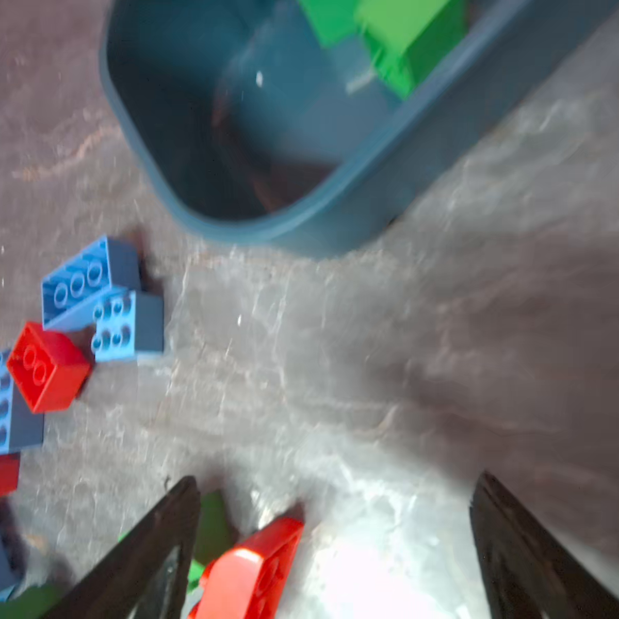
Prompt: Relative to the loose bricks, does the red wedge belong to the foreground or the background of the shot?
A) the background
B) the foreground
Response: B

Prompt: To make the loose bricks bump the red wedge by a sideways shove, should the shove go leftward or rightward, as the camera sees it?
A) leftward
B) rightward
Response: B

Prompt: If a laser dot intended for the loose bricks fell on the red wedge, would the dot be off to the right or left of where it should be?
A) right
B) left
Response: A

Prompt: Would the red wedge need a longer hook than the loose bricks to pull it in to the camera?
A) no
B) yes
Response: A

